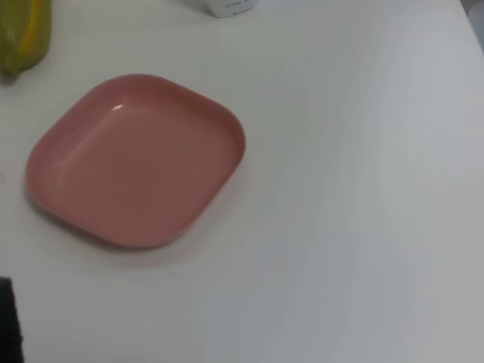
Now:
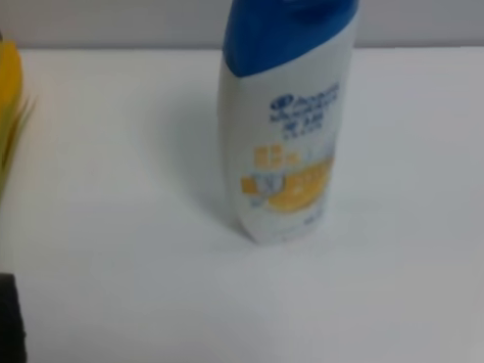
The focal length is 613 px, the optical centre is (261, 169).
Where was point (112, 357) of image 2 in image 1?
[152, 69]
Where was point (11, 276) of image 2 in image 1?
on the gripper
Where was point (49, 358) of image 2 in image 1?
[114, 70]
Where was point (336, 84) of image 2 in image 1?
out of view
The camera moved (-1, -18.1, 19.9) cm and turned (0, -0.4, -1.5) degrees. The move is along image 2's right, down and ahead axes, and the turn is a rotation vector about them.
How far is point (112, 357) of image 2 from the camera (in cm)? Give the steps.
Match in image 1: (152, 69)
Lens distortion: small
Corrected for the turn = (152, 69) rotated by (0, 0.4, 1.5) degrees = (159, 66)
Disparity in y = 66 - 357 = -291 px
Pixels from centre = 66 - 169 = -103 px
Depth = (focal length · move down - pixels from centre · move ahead) / disparity = (613 · (-18.1) - (-103) · 19.9) / (-291) = (-11095.3 - (-2049.7)) / (-291) = -9045.6 / (-291) = 31.1 cm
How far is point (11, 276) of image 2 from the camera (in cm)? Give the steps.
Match in image 1: it moves with the camera, so can't triangulate
Depth by eye ≈ 11.6 cm
